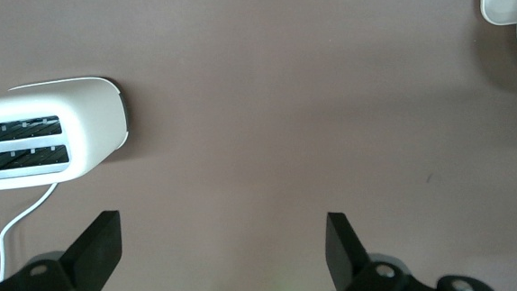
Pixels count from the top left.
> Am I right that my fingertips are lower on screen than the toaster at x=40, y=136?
Yes.
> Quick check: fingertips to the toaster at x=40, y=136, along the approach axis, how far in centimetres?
About 32.6cm.
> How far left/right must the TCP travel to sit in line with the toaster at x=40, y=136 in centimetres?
Left by 28.1cm.
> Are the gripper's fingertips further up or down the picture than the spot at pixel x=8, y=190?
Down.
